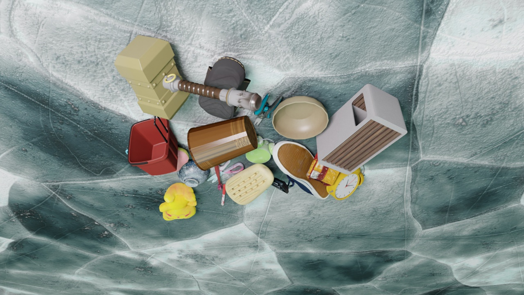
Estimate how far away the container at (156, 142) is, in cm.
106.8
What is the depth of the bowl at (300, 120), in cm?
103.3
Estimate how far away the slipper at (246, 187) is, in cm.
126.8
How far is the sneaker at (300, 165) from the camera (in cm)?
122.3
